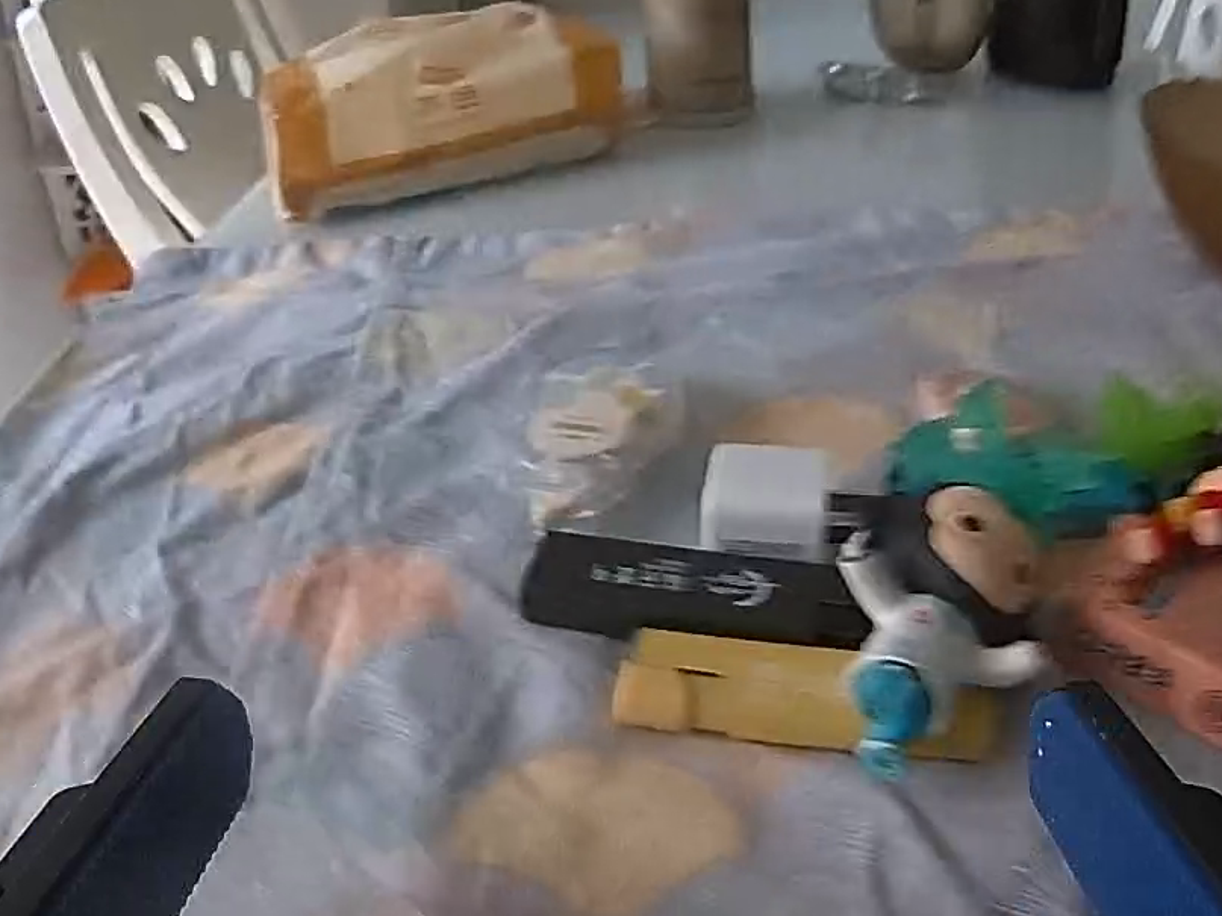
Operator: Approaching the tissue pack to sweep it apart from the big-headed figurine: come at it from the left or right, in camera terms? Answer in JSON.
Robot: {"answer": "right"}
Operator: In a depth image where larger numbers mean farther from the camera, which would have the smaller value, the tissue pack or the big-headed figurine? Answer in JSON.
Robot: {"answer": "the big-headed figurine"}
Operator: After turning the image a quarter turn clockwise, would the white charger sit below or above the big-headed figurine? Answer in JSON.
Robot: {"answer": "above"}
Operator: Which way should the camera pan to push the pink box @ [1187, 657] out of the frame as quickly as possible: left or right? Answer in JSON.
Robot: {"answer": "left"}
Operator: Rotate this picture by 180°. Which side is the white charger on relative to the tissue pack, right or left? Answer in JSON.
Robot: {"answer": "left"}
